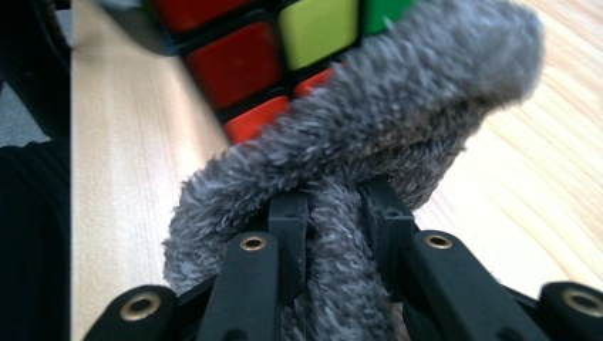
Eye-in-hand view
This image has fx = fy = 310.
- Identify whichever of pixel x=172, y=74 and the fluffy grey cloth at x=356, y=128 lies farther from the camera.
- pixel x=172, y=74
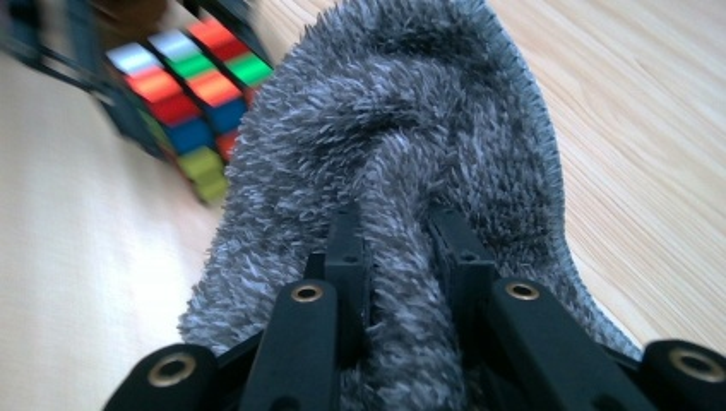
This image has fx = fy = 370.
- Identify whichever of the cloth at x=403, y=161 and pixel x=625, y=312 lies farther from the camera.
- pixel x=625, y=312
